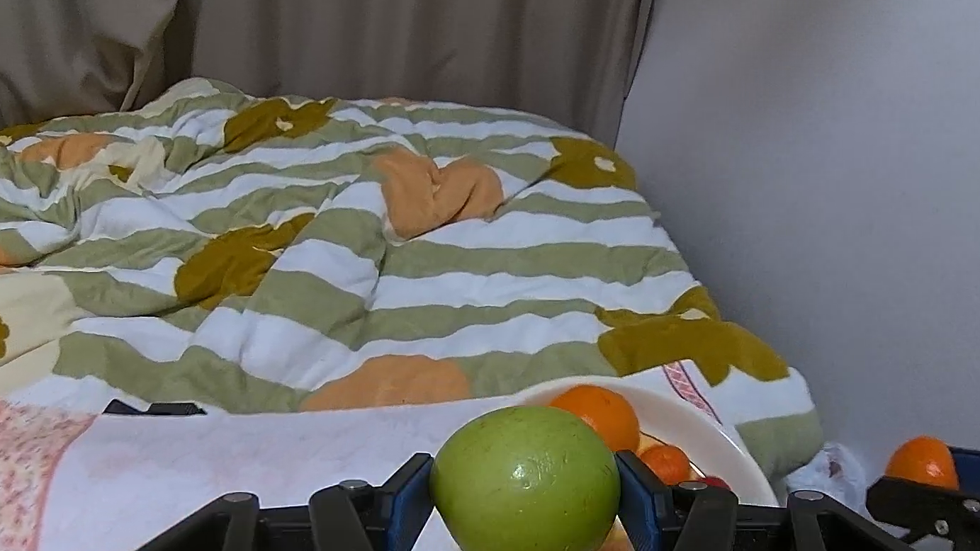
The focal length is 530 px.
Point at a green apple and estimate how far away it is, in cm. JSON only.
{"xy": [523, 485], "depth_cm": 12.1}
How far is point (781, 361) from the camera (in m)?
0.570
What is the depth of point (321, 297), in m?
0.580
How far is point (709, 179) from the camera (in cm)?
97.8
